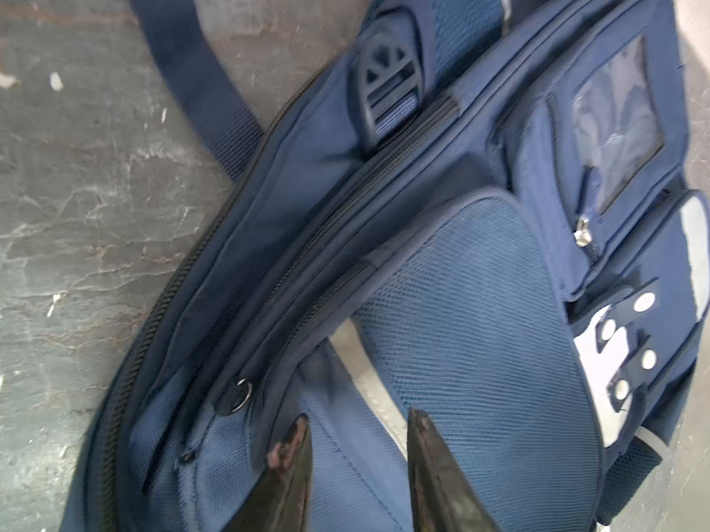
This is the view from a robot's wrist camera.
gap fingertips the navy fabric near (470, 308):
2.6 inches.
